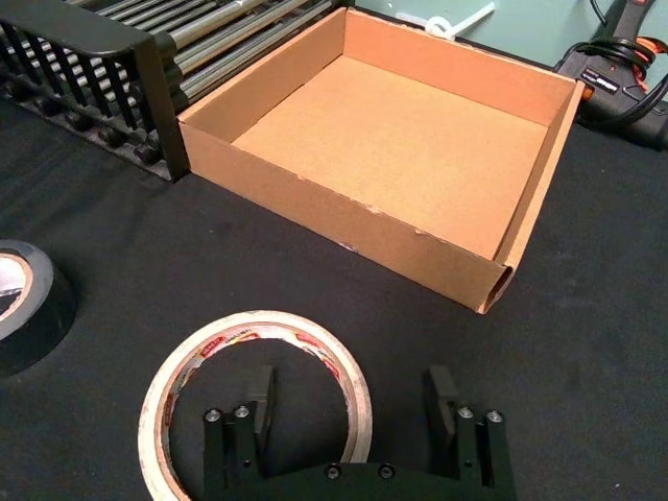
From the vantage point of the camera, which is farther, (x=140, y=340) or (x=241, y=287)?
(x=241, y=287)

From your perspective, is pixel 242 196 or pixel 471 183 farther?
pixel 471 183

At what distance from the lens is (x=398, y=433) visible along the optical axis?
0.564 ft

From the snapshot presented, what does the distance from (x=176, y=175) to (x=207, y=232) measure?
4.9 cm

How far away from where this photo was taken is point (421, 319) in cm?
20.7

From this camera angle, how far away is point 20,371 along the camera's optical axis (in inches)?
7.03

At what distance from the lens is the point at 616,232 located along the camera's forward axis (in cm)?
25.5

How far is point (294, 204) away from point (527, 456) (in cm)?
16.4

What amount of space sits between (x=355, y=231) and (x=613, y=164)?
0.707ft

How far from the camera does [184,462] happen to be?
6.33 inches

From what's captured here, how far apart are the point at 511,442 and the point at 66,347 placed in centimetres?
20.2

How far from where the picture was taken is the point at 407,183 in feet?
0.887

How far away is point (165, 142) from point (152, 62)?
0.045 m

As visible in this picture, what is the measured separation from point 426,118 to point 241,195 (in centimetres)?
16.1

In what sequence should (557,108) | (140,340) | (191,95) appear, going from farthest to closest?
(557,108), (191,95), (140,340)

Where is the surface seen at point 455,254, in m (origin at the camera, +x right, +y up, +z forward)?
(0.055, 0.001, 0.191)

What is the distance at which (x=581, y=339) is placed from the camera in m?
0.206

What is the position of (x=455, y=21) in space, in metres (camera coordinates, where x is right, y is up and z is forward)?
(0.119, 0.236, 0.408)

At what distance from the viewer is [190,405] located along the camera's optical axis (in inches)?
6.88

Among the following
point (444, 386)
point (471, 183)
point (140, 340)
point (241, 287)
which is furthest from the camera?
point (471, 183)

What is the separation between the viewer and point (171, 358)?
17.9cm

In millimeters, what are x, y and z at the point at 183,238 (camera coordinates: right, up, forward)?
(-86, 10, 230)

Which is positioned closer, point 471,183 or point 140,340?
point 140,340
